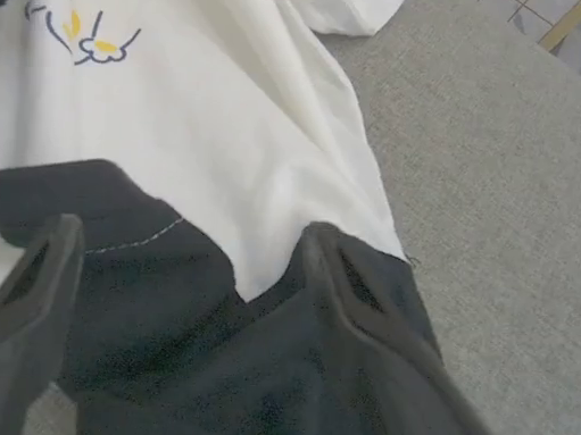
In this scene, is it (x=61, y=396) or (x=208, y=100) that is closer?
(x=61, y=396)

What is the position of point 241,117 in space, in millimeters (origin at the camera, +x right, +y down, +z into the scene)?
(-18, -36, 205)

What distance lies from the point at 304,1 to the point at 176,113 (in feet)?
0.267

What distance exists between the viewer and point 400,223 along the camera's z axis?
0.744 feet

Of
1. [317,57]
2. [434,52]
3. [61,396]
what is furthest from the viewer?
[434,52]

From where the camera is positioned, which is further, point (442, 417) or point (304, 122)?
point (304, 122)

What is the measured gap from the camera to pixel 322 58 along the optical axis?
224 mm

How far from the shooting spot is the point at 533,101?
12.05 inches

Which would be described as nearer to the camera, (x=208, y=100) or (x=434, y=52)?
(x=208, y=100)

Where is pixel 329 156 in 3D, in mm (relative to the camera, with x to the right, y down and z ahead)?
(13, -22, 207)

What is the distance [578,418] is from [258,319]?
4.68 inches

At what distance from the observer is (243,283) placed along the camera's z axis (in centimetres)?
18.5

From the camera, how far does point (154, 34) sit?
0.216 meters

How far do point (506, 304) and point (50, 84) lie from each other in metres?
0.182

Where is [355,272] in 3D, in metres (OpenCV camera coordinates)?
(0.010, 0.009, 0.098)

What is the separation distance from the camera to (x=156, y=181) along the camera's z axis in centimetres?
18.9

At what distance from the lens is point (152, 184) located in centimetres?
18.8

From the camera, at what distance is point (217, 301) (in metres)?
0.174

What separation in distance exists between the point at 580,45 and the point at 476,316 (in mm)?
908

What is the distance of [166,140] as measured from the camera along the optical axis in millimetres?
198

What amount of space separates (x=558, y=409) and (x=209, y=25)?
0.616ft

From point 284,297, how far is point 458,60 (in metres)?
0.176

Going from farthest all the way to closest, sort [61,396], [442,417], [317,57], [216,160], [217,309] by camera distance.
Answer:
[317,57], [216,160], [217,309], [61,396], [442,417]
